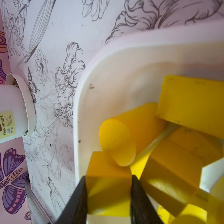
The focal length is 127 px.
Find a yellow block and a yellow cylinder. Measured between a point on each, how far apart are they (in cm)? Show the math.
Yellow block: pixel (106, 186), depth: about 8.3 cm
Yellow cylinder: pixel (116, 135), depth: about 7.8 cm
Difference across the image: about 3.3 cm
Depth difference = 8.3 - 7.8 = 0.5 cm
Distance = sqrt(difference across the image^2 + depth difference^2) = sqrt(3.3^2 + 0.5^2) = 3.3 cm
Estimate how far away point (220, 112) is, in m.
0.069
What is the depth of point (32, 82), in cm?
29.6
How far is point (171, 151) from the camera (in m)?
0.090
